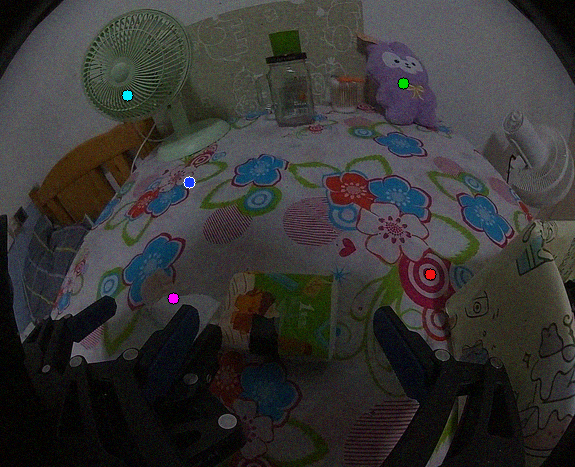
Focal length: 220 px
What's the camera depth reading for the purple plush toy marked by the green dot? 11.2 in.
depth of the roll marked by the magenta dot 6.0 in.
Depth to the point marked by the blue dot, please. 11.6 in.
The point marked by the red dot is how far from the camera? 5.9 in.
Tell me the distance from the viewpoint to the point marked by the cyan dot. 8.7 in.
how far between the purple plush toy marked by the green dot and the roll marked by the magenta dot 18.9 in.
